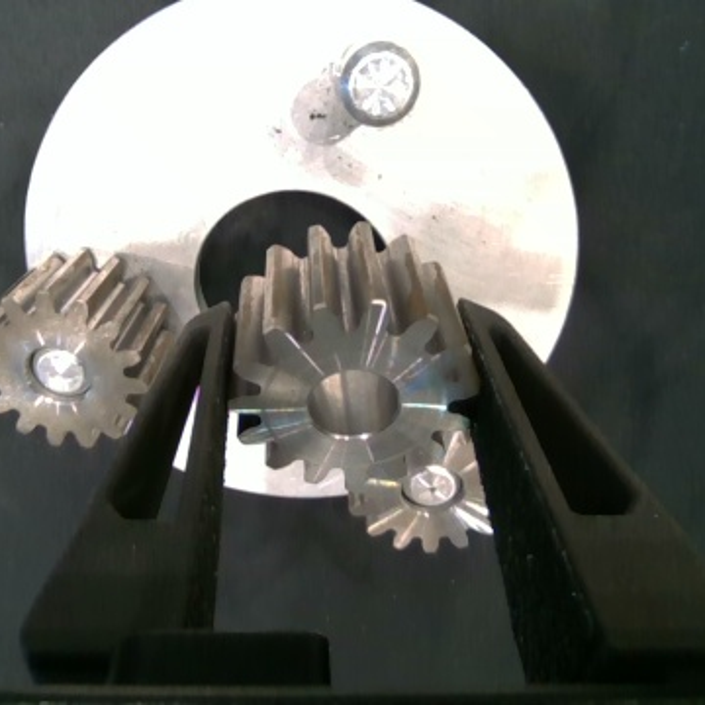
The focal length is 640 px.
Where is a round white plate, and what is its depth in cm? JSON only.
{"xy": [470, 196], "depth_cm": 14.9}
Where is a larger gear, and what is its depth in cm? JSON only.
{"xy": [347, 373], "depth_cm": 10.9}
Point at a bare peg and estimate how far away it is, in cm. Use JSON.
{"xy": [376, 83], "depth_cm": 13.3}
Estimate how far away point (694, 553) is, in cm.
7.0
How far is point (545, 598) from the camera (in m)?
0.077
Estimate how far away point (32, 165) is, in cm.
15.6
